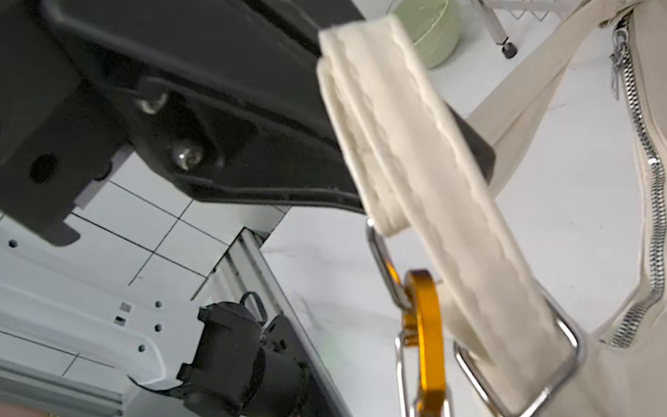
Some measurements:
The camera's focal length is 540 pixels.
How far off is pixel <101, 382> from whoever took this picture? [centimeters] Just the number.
83.6

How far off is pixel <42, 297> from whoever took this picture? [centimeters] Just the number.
42.9

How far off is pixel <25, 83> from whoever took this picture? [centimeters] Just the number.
10.7

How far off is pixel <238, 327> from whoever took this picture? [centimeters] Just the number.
52.3

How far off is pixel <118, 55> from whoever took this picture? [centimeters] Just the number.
11.7

